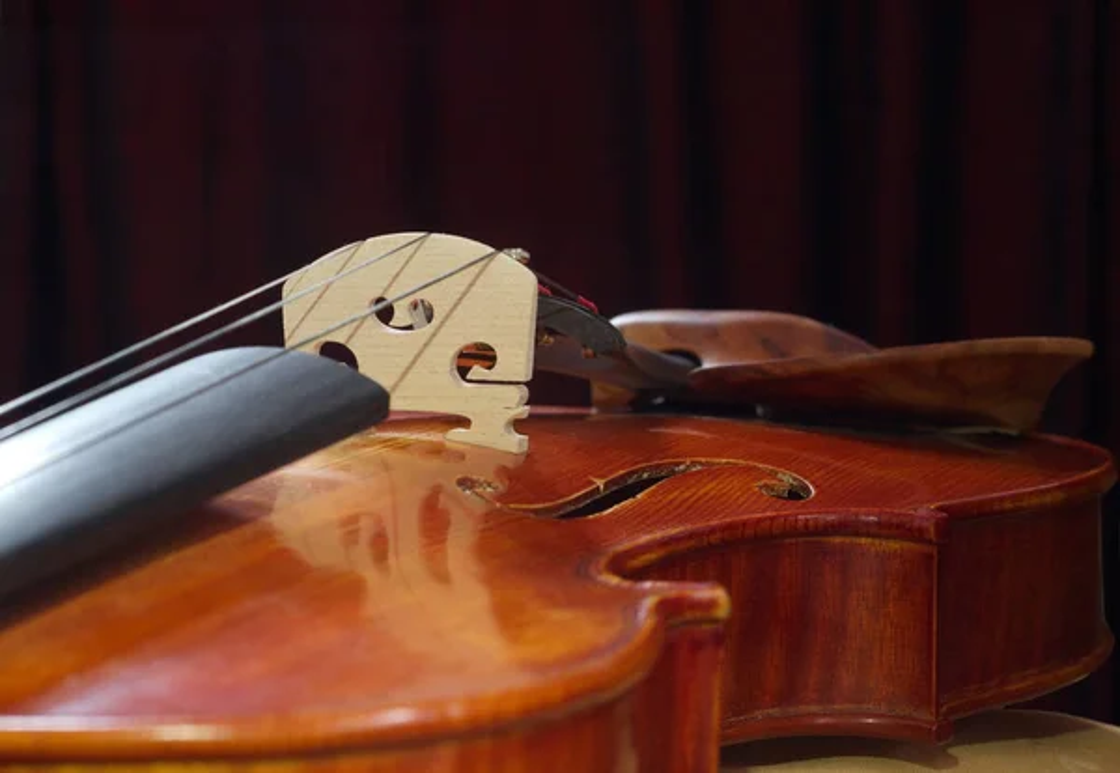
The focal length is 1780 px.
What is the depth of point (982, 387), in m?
0.29
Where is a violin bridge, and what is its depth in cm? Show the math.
Pixel: (426, 327)
Edges: (305, 269), (531, 378)
Apparent span = sqrt((531 - 305)**2 + (378 - 269)**2) = 251 px
Real span ~ 3.6 cm
Distance = focal length * real span / apparent span = 1780 * 3.6 / 251 = 25.5 cm
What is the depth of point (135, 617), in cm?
18.8
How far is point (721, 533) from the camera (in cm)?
22.8
